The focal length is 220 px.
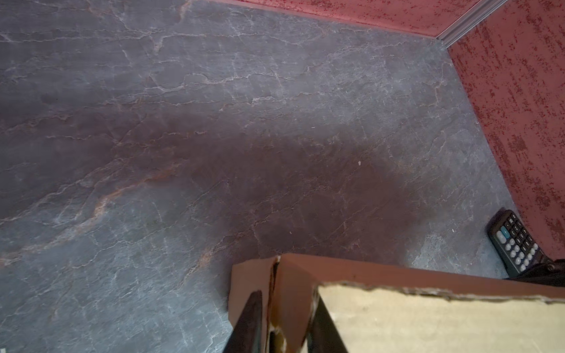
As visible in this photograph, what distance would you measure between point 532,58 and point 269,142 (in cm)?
68.6

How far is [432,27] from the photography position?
61.2 cm

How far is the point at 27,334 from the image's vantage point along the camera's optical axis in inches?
7.32

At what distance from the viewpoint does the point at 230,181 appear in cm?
28.6

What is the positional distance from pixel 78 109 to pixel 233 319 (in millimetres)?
262

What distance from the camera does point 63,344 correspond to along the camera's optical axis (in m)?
0.192

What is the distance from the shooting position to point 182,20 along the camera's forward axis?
319mm

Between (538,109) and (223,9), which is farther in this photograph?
(538,109)

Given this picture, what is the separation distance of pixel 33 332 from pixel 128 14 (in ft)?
1.088

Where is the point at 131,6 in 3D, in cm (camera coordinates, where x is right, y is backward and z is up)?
(-19.8, -29.5, 20.9)

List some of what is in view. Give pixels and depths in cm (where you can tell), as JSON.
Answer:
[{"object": "calculator", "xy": [516, 242], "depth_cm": 47.1}, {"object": "box", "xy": [452, 325]}]

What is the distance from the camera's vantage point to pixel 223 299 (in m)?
0.248

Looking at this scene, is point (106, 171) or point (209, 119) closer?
point (106, 171)

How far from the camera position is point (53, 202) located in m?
0.214

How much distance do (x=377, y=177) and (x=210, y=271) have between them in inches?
11.68

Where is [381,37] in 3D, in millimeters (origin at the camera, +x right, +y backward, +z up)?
(228, -511, 299)

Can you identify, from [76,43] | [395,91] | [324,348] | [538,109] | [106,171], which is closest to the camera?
[324,348]

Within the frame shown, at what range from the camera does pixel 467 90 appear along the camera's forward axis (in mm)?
653
